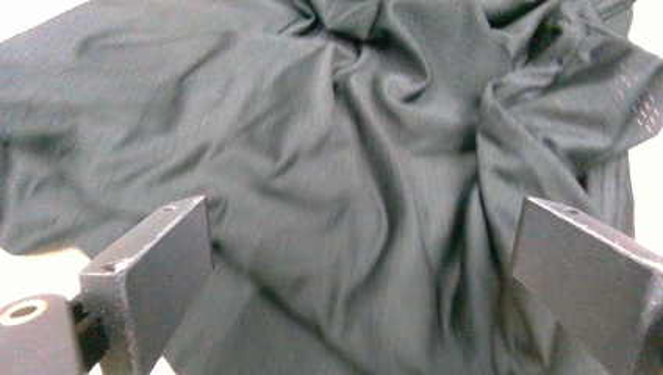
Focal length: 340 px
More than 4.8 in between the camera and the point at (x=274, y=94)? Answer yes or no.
yes
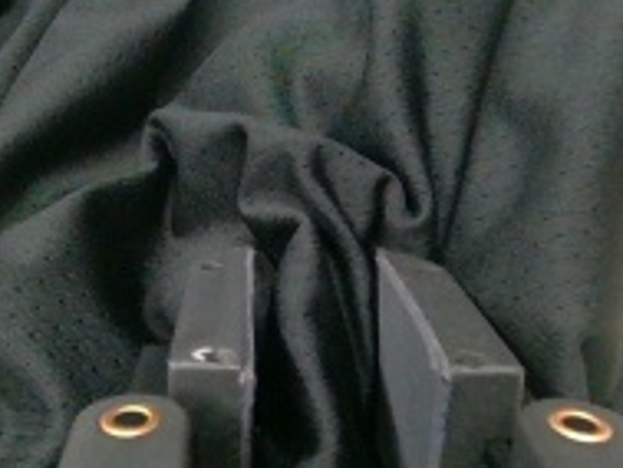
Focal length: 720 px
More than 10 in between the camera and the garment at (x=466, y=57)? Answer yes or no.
no
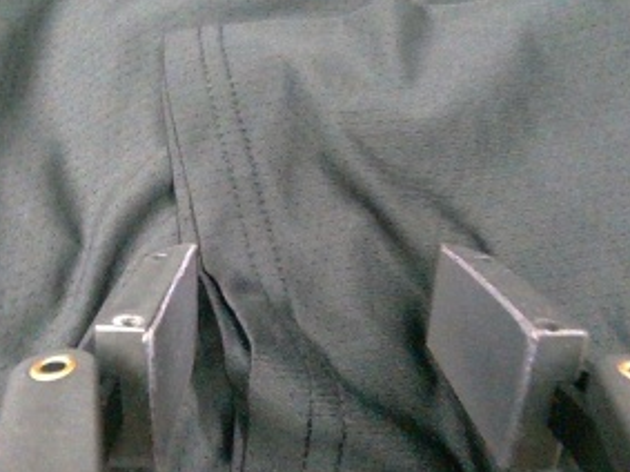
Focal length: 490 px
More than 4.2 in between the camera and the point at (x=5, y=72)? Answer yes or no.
yes
